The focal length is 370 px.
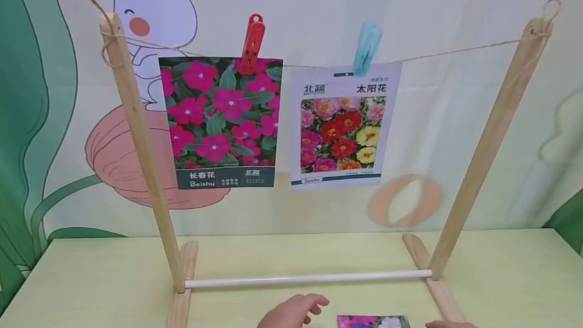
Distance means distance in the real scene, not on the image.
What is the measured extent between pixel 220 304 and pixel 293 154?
0.318 meters

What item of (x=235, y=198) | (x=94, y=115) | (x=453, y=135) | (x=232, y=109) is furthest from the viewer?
(x=235, y=198)

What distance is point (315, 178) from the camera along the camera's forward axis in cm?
45.2

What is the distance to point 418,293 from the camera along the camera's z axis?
0.600 metres

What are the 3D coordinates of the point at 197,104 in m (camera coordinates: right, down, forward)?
(-0.093, -0.066, 0.371)

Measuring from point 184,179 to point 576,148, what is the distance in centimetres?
66.3

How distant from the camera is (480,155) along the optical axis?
0.481m

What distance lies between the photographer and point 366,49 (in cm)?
35.4

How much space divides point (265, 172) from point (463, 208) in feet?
0.983

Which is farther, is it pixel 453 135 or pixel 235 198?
pixel 235 198

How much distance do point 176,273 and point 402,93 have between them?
1.489 ft

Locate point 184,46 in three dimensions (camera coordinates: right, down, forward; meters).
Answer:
(-0.137, -0.168, 0.486)

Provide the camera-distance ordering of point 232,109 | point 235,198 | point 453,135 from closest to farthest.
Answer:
point 232,109 < point 453,135 < point 235,198

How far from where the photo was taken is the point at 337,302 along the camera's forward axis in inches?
22.88

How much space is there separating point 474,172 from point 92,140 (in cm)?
54.7

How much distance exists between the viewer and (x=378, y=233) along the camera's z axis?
743 millimetres

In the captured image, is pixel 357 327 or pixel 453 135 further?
pixel 453 135

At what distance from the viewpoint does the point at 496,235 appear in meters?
0.742

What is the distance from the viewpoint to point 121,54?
33.9 centimetres

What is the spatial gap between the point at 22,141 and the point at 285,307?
467 millimetres

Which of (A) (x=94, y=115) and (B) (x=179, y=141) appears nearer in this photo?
(B) (x=179, y=141)

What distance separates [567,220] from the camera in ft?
2.382

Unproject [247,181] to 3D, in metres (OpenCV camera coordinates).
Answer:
(-0.052, 0.023, 0.437)
